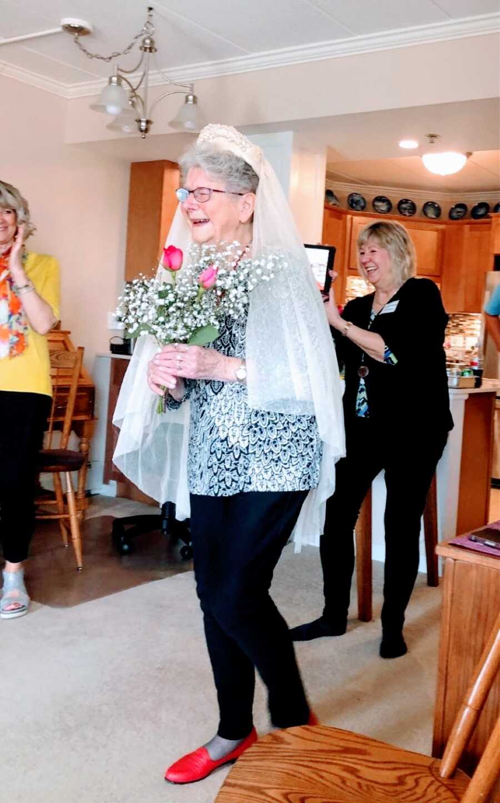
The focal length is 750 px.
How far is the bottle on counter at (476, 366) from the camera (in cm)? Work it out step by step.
Opposite edges: (474, 345), (479, 388)
True span: about 26.9 cm
Span in the image = sqrt((479 - 474)^2 + (388 - 345)^2) = 43 px
Distance = focal length * true span / span in the image = 750 * 26.9 / 43 = 469.2 cm
